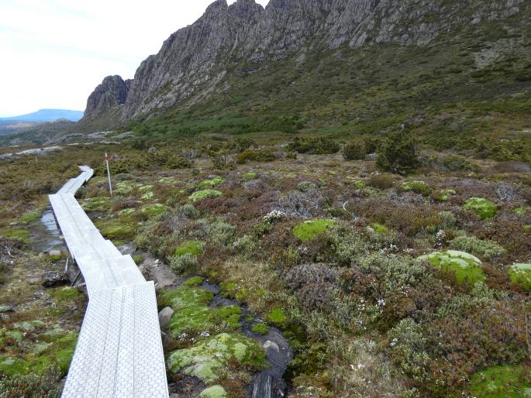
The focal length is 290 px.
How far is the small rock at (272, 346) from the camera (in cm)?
663.3
